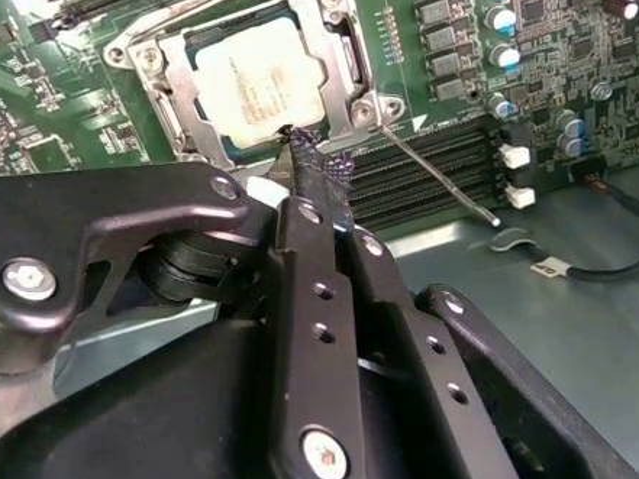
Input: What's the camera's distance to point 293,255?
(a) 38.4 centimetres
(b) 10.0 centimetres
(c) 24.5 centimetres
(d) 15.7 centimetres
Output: b
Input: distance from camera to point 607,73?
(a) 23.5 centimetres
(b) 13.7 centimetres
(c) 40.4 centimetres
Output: a
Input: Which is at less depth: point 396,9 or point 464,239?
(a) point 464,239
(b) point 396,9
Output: b
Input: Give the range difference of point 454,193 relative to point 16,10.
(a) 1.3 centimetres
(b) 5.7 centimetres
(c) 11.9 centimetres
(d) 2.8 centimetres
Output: b
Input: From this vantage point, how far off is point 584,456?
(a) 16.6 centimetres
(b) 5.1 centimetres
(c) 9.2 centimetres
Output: c
